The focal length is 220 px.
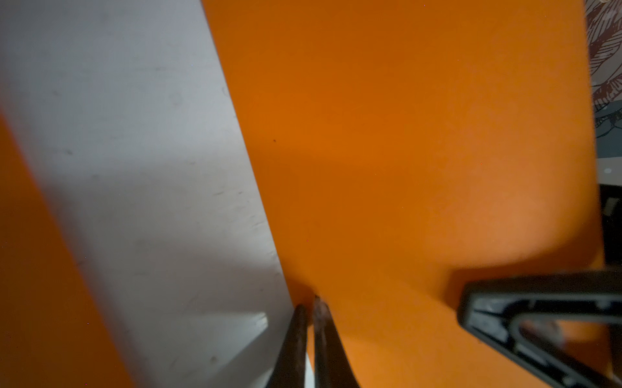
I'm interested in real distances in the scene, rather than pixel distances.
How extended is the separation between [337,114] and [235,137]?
40 millimetres

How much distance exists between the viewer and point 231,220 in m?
0.083

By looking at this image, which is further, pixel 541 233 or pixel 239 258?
pixel 239 258

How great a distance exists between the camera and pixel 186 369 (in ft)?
0.251

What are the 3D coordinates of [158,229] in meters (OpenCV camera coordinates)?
(-0.050, 0.012, 0.072)

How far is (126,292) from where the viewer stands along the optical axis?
68 millimetres

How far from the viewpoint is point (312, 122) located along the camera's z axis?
74mm

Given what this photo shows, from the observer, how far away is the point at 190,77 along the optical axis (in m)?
0.076

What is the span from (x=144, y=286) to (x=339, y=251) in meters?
0.067

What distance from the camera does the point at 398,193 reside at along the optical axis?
0.072 metres

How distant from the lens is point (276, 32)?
0.070 meters

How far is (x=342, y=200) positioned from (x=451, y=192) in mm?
34

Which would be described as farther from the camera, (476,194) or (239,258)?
(239,258)

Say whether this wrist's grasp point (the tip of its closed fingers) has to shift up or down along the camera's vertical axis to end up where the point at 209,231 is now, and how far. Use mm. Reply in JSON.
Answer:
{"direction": "up", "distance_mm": 36}

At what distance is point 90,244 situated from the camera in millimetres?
64

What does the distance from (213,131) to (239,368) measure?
0.283 ft

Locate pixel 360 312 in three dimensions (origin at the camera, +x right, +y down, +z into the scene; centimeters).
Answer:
(2.1, 4.7, 9.0)

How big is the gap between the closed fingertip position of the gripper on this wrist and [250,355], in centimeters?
2.8

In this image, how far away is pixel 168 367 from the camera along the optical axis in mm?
74

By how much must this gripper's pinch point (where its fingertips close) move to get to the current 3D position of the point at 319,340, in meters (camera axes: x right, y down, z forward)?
(0.003, -0.002, -0.021)

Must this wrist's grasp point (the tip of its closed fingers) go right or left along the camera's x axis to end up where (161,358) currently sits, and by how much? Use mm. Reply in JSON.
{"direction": "left", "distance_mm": 50}

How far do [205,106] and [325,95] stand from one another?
0.043m

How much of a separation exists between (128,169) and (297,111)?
0.186 feet

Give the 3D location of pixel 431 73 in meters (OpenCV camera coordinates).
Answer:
(0.032, -0.029, 0.057)
